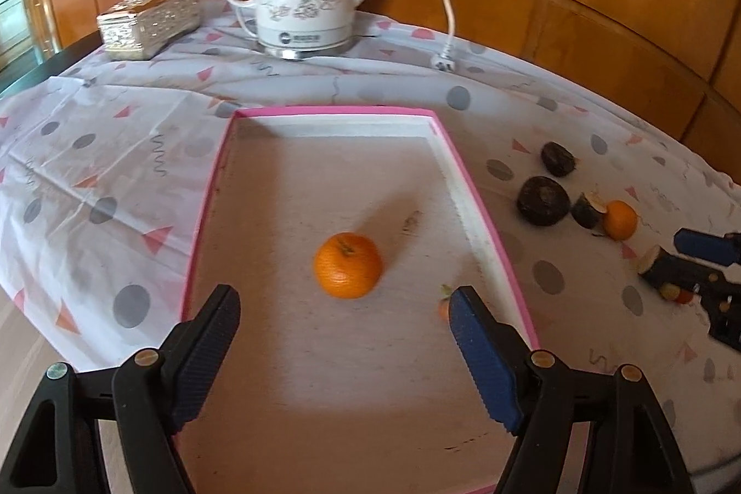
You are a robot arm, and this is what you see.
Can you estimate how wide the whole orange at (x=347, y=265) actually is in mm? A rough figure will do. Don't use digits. thirty-seven millimetres
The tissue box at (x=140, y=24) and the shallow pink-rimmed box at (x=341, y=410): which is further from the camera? the tissue box
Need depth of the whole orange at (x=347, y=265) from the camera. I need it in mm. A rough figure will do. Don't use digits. one hundred seventy-seven millimetres
